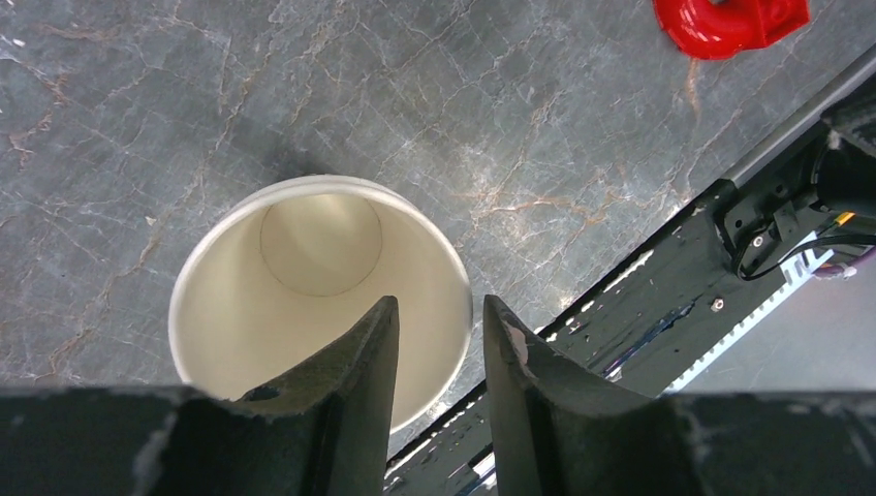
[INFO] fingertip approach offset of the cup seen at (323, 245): 2.4in
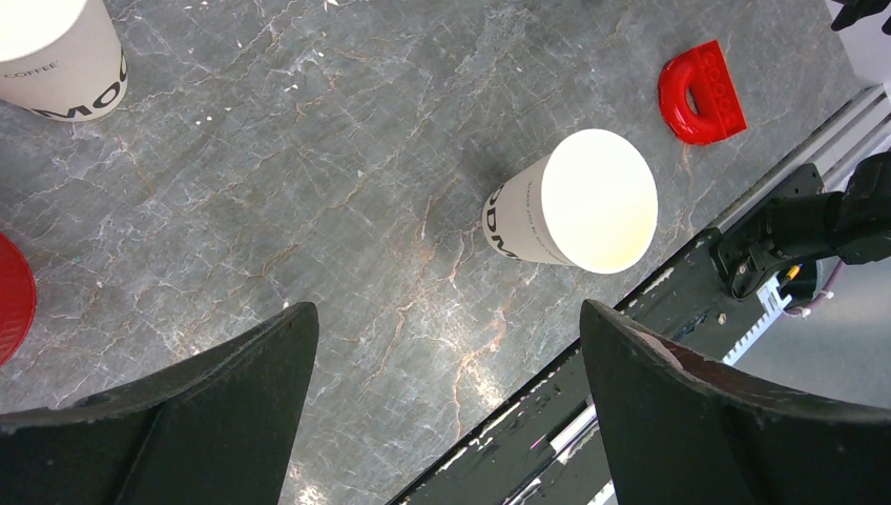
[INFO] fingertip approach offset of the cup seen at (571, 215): 4.3in
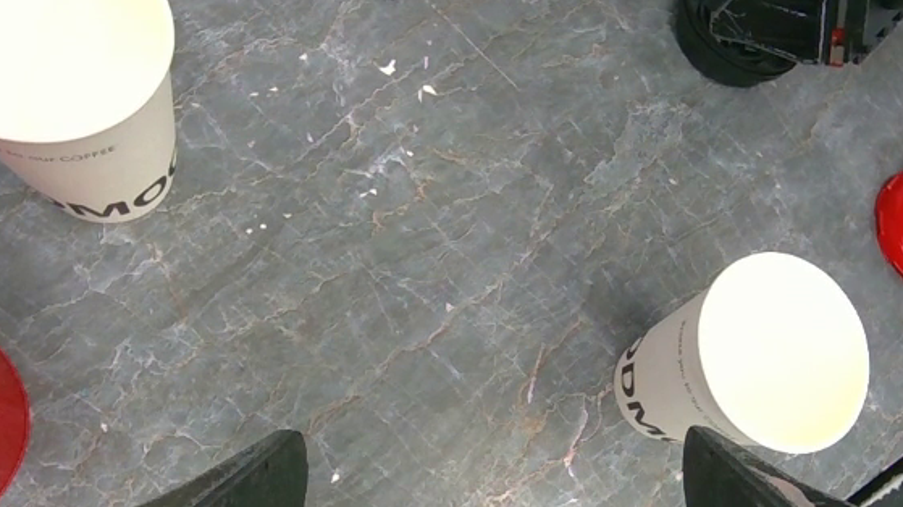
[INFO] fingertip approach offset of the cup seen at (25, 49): 5.9in
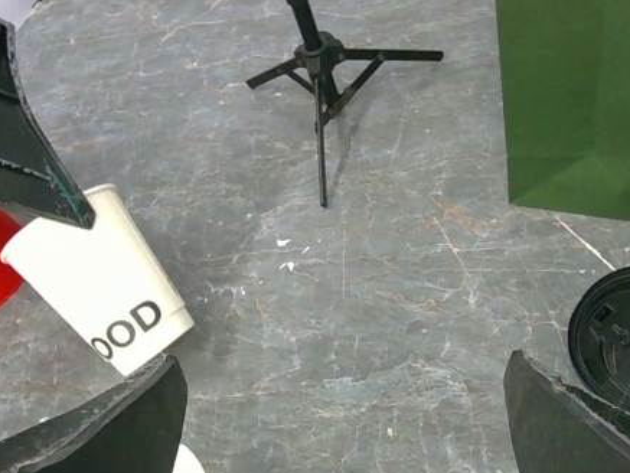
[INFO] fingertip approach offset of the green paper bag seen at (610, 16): 9.2in
